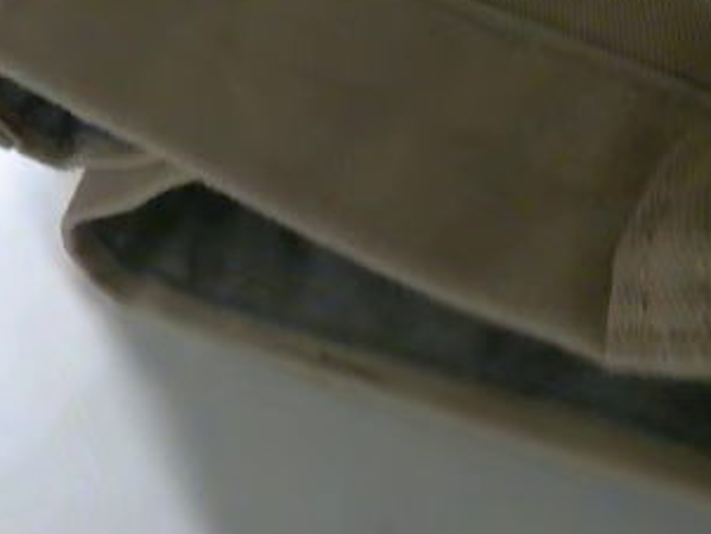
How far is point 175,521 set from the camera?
0.13 m

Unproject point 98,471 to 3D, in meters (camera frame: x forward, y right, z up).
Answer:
(0.144, -0.039, -0.030)

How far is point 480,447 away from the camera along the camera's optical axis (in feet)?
0.41

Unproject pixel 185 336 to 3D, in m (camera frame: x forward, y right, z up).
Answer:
(0.156, -0.028, -0.011)

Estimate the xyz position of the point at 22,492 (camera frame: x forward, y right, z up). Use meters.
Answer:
(0.147, -0.051, -0.034)

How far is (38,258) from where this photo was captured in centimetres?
19.0

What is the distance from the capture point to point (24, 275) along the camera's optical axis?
18.8 centimetres

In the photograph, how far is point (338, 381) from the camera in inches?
5.36

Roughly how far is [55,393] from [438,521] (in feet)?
0.24

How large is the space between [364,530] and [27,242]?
0.360 feet

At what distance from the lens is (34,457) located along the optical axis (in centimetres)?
15.1

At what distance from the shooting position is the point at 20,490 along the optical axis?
147 millimetres

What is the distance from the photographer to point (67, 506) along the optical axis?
14.1cm

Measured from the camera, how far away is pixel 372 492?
124 millimetres
